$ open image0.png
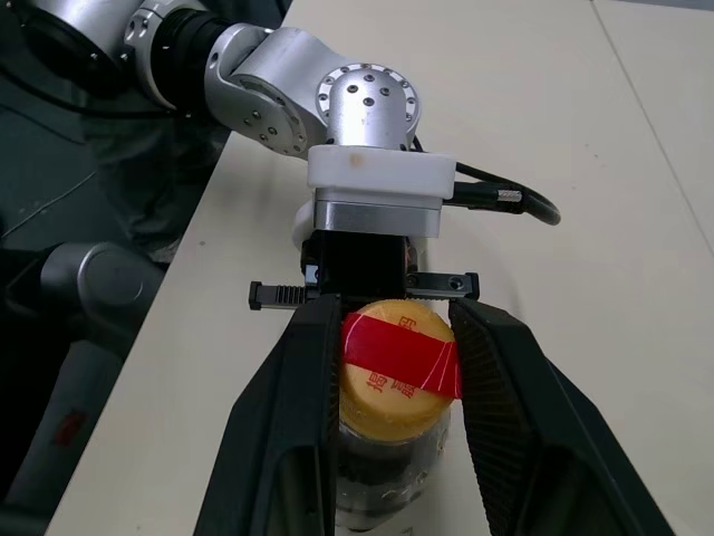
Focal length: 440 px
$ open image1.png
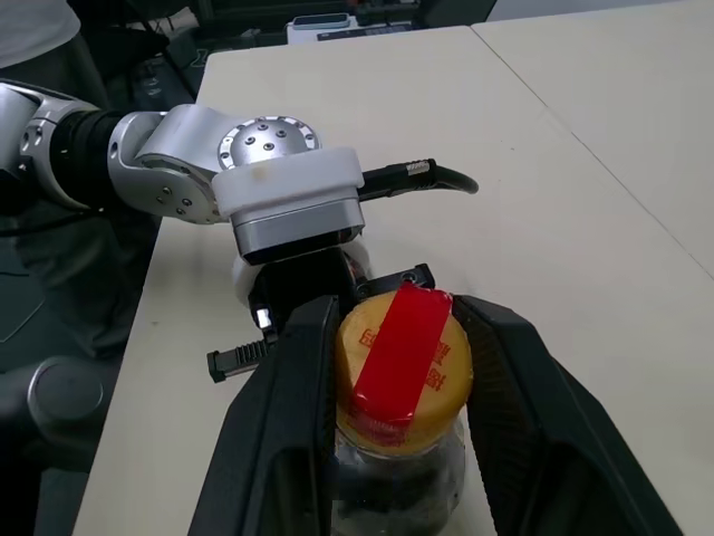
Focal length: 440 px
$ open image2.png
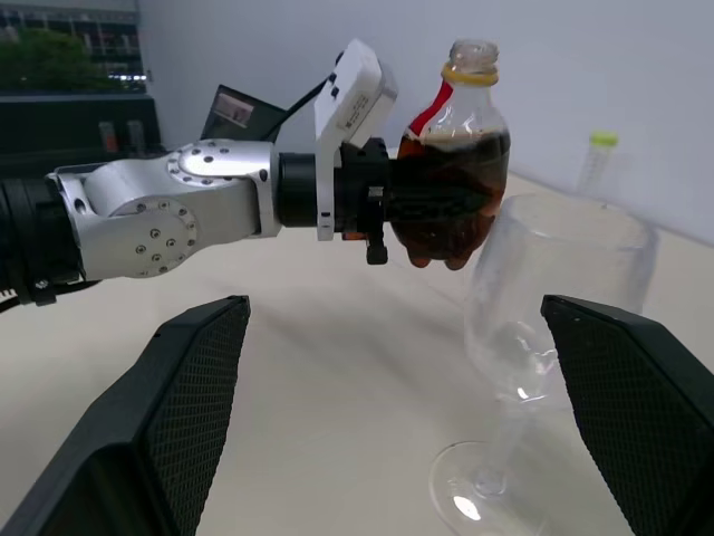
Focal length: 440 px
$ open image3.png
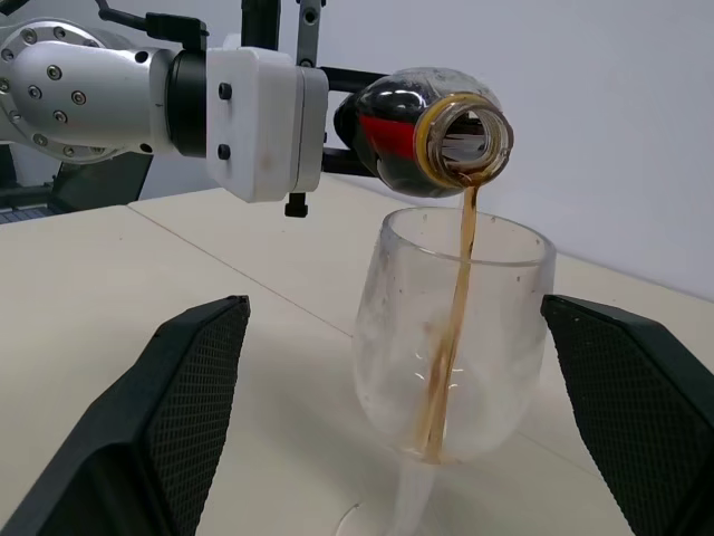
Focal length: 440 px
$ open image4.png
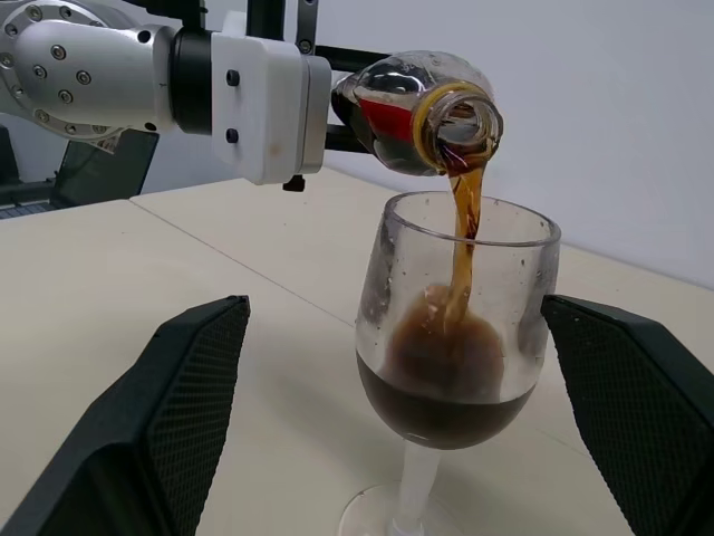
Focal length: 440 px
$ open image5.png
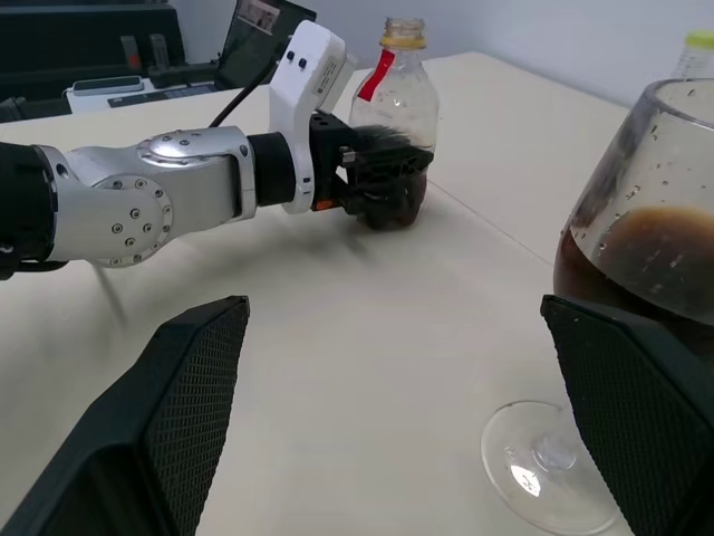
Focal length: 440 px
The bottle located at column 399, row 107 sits 32 cm from the camera.
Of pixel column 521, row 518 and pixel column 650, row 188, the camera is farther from pixel column 521, row 518.
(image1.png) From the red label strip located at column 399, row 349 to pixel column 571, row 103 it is 46 cm.
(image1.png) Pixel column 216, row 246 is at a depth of 34 cm.
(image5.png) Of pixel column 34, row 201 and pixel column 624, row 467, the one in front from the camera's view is pixel column 624, row 467.
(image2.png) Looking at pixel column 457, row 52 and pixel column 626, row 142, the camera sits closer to pixel column 457, row 52.
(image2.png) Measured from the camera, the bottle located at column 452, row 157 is 26 cm away.
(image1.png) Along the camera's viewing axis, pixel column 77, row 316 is 93 cm out.
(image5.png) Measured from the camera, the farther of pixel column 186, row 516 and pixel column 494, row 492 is pixel column 494, row 492.
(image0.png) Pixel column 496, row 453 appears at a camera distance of 7 cm.
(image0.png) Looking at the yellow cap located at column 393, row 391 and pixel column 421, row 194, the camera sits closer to the yellow cap located at column 393, row 391.
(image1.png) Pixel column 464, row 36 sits 58 cm from the camera.
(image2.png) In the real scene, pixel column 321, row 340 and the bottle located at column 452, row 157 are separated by 20 cm, point to point.
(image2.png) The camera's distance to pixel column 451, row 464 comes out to 28 cm.
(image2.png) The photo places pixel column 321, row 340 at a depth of 38 cm.
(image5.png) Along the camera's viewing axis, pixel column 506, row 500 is 21 cm out.
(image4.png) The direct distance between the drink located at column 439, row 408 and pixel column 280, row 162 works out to 10 cm.
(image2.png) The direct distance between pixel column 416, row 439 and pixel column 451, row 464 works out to 3 cm.
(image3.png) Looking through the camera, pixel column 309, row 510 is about 25 cm away.
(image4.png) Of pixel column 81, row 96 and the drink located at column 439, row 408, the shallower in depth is the drink located at column 439, row 408.
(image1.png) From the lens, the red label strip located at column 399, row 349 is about 8 cm away.
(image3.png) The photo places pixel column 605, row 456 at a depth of 8 cm.
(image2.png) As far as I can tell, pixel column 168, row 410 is 6 cm from the camera.
